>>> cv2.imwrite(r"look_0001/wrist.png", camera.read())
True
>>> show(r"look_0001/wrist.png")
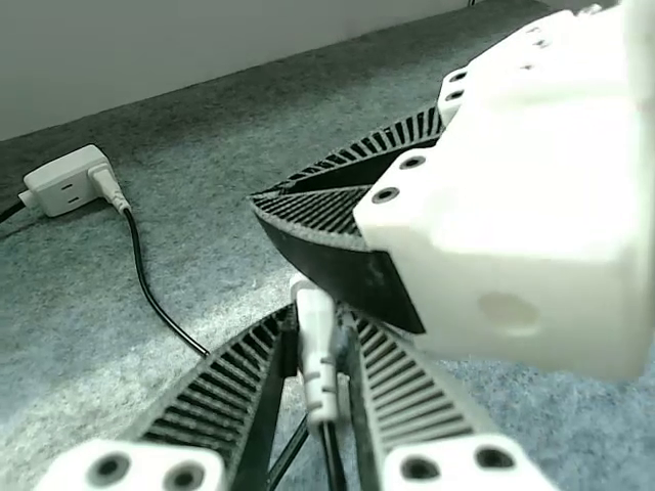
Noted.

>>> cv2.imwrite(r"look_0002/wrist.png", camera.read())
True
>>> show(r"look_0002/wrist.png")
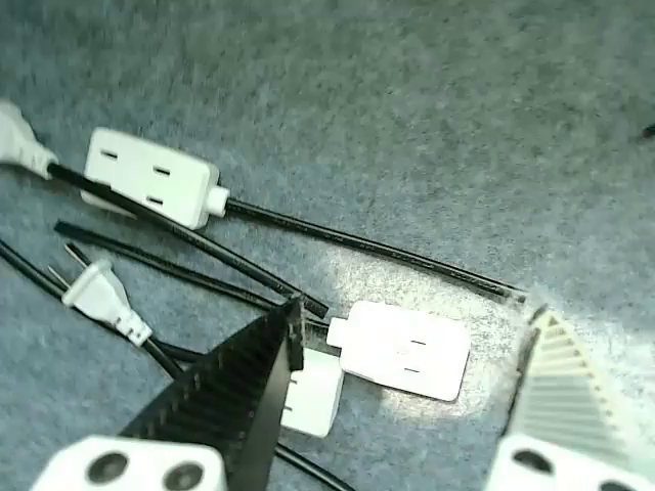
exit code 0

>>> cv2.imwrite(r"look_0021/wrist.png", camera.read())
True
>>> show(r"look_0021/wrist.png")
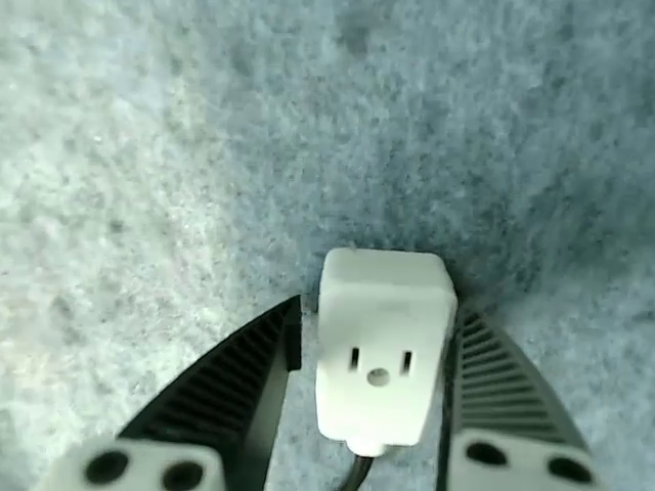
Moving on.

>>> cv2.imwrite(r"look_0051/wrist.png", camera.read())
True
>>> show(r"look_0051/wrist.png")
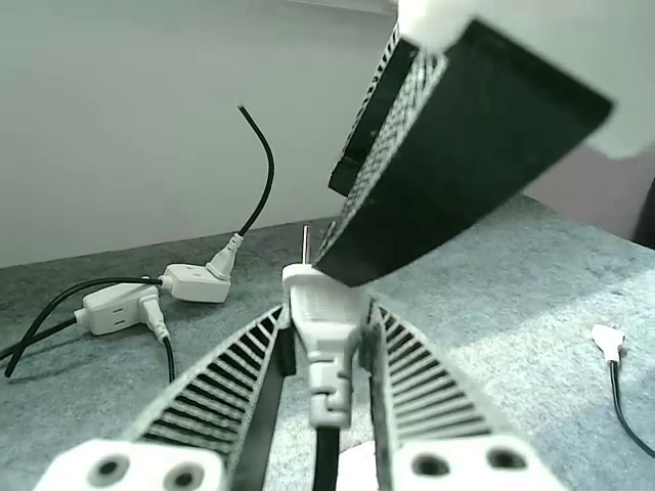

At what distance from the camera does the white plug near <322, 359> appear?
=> 11.7 centimeters.
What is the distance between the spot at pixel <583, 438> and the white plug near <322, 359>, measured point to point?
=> 25.8 centimeters.
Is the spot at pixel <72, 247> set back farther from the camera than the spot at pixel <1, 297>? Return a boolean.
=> True
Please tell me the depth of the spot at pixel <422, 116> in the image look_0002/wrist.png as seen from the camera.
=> 19.4 centimeters.
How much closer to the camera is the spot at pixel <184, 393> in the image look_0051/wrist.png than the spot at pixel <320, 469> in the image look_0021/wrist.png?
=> 5.5 centimeters.
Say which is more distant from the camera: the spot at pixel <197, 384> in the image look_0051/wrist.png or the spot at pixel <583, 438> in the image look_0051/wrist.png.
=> The spot at pixel <583, 438> in the image look_0051/wrist.png.
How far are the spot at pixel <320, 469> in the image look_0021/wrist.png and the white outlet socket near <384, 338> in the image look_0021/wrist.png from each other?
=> 6.9 centimeters.
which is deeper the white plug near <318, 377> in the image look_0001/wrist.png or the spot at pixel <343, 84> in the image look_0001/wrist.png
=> The spot at pixel <343, 84> in the image look_0001/wrist.png.
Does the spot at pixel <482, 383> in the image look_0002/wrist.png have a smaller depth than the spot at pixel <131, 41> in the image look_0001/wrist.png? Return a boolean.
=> True
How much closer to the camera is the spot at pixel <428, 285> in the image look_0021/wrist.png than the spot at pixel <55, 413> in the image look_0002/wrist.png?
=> 13.3 centimeters.
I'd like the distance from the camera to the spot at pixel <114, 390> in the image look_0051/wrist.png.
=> 29.6 centimeters.
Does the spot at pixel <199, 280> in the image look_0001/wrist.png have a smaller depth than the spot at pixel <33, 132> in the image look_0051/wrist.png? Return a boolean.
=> True
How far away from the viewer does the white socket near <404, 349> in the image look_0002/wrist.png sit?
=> 19.8 centimeters.
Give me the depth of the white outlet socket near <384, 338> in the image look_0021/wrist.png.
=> 10.5 centimeters.
